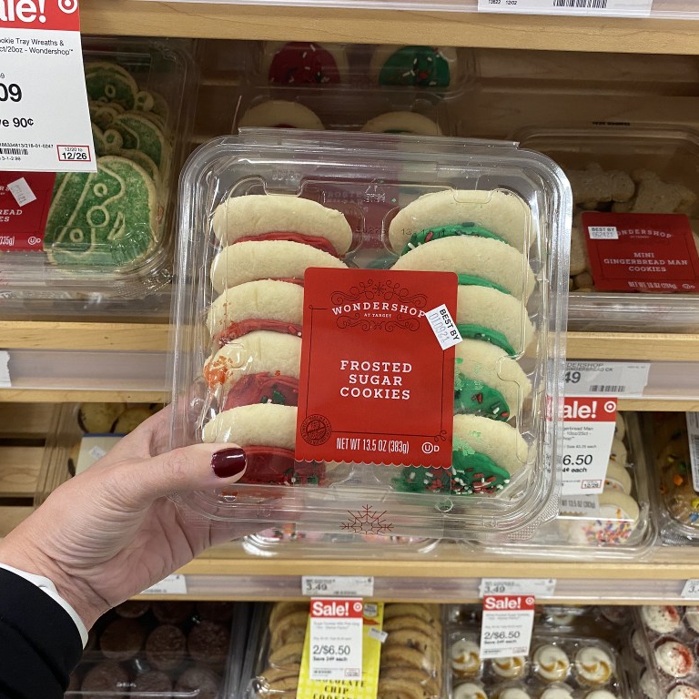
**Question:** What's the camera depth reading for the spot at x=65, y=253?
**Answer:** 20 inches

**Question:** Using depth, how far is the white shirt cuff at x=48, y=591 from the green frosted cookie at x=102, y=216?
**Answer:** 8 inches

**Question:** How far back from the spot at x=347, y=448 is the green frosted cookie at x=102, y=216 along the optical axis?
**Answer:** 4 inches

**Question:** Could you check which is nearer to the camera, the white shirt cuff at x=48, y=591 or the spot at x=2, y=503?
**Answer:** the white shirt cuff at x=48, y=591

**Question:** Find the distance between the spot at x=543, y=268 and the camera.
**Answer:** 18 inches

